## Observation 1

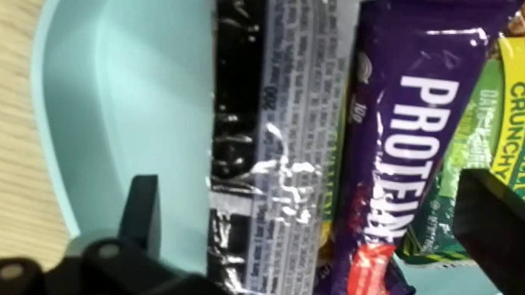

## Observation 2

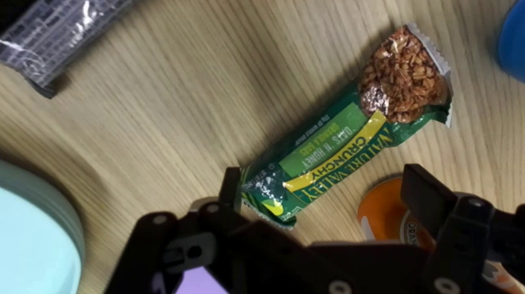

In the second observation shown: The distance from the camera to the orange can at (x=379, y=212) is 19 cm.
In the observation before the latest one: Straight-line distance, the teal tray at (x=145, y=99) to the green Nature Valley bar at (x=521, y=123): 13 cm.
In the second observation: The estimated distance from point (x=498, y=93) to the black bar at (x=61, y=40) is 23 cm.
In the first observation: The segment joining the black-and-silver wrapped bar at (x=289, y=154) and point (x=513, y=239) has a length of 6 cm.
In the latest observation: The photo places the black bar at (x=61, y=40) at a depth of 13 cm.
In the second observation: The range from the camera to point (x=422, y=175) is 14 cm.
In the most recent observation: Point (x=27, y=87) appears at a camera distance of 16 cm.
